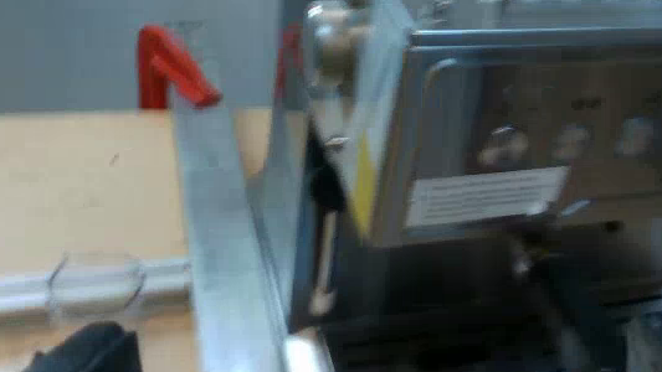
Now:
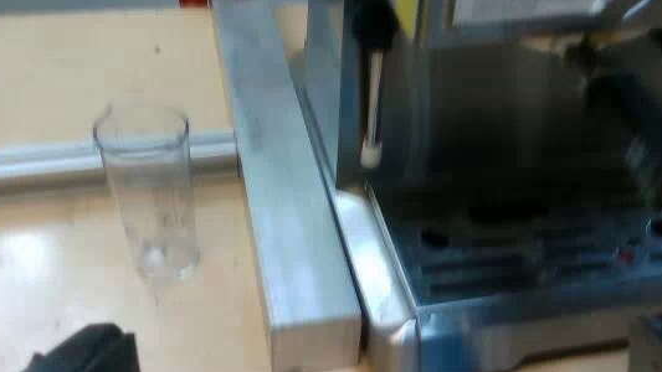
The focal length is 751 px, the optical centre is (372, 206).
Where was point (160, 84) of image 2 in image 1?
[114, 200]
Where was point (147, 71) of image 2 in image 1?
[101, 184]
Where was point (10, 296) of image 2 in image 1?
out of view
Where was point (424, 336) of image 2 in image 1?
out of view
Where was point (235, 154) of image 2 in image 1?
[186, 285]
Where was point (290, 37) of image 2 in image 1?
[247, 156]
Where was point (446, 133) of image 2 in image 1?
[397, 279]
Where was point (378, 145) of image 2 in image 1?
[331, 291]
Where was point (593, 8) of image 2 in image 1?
[533, 209]
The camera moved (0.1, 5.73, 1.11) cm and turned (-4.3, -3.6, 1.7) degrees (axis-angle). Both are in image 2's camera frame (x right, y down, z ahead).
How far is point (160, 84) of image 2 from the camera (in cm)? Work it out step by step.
Match in image 1: (114, 200)
Lens distortion: small
With the camera's turn undone = (114, 200) rotated by (4.3, 3.6, -1.7) degrees = (164, 151)
Disparity in y = 151 − 84 = 67 px
Pixels from centre = 151 − 206 = -55 px
Depth = (focal length × move down − pixels from centre × move ahead) ÷ disparity = (751 × 5.73 − (-55) × 1.11) ÷ 67 = (4303.23 − (-61.05)) ÷ 67 = 4364.28 ÷ 67 = 65.1 cm
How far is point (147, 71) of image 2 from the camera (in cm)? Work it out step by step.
Match in image 1: (101, 184)
Lens distortion: small
With the camera's turn undone = (101, 184) rotated by (4.3, 3.6, -1.7) degrees = (151, 136)
Disparity in y = 136 − 71 = 65 px
Pixels from centre = 136 − 206 = -70 px
Depth = (focal length × move down − pixels from centre × move ahead) ÷ disparity = (751 × 5.73 − (-70) × 1.11) ÷ 65 = (4303.23 − (-77.7)) ÷ 65 = 4380.93 ÷ 65 = 67.4 cm
